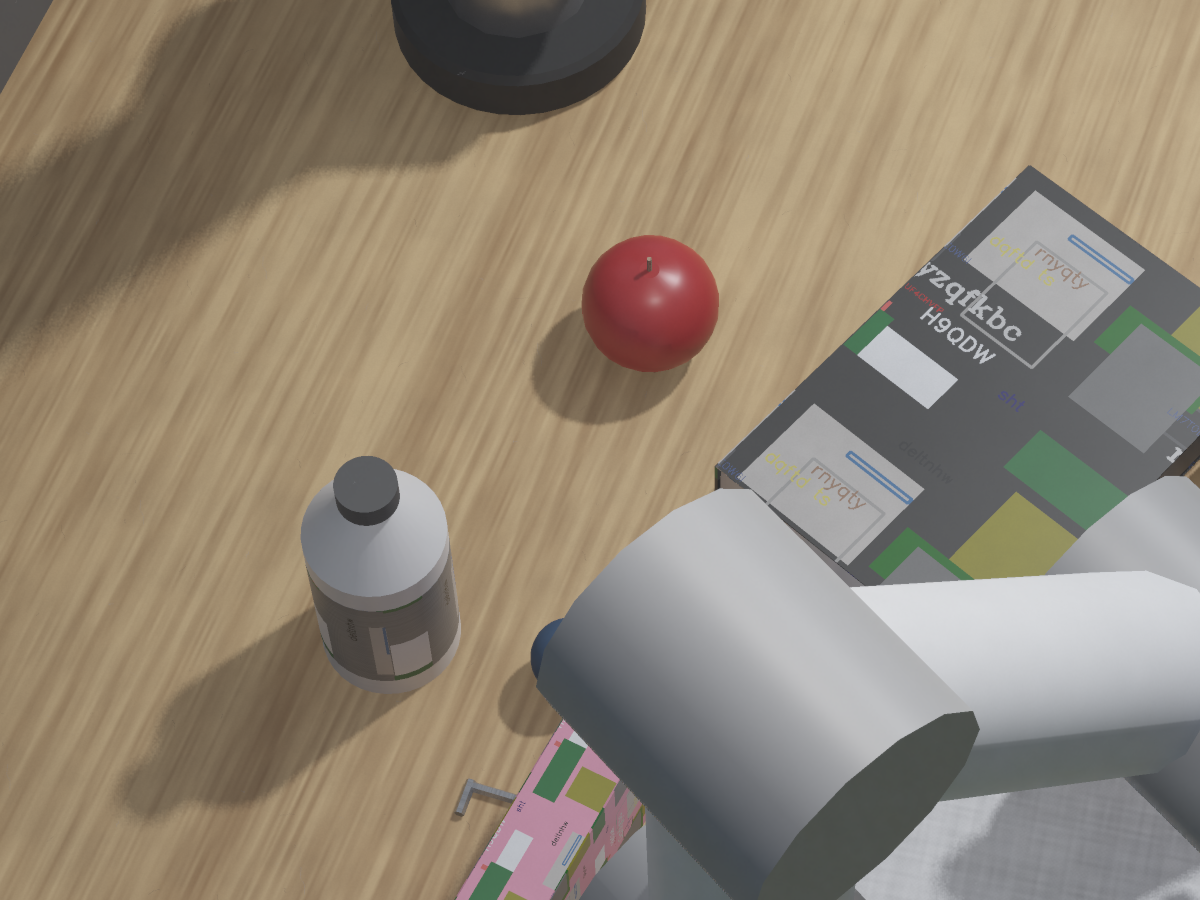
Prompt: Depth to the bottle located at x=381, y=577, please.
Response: 1.59 m

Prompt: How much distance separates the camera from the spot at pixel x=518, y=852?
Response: 1.55 m

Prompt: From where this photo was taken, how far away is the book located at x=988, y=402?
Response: 1.72 m

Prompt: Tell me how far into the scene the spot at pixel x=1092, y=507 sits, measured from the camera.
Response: 1.69 m

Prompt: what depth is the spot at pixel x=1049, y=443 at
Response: 1.71 m

